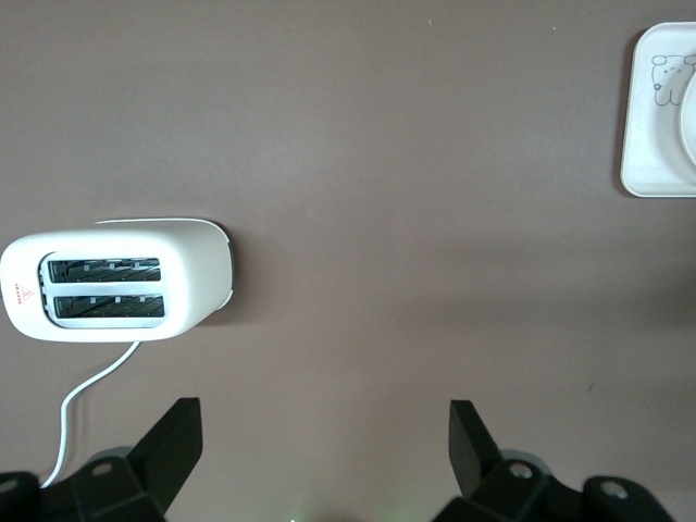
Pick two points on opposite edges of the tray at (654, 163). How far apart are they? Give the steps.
Actual size ≈ 22.1 cm
Edges: (657, 25), (657, 197)
Apparent size = 197 - 25 = 172 px
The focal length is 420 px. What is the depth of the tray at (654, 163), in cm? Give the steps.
Distance = focal length · actual size / apparent size = 420 · 22.1 / 172 = 54.0 cm
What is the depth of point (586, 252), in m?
0.60
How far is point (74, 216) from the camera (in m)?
0.62
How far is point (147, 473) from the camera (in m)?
0.11
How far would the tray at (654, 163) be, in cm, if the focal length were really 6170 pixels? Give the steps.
Distance = focal length · actual size / apparent size = 6170 · 22.1 / 172 = 792.8 cm
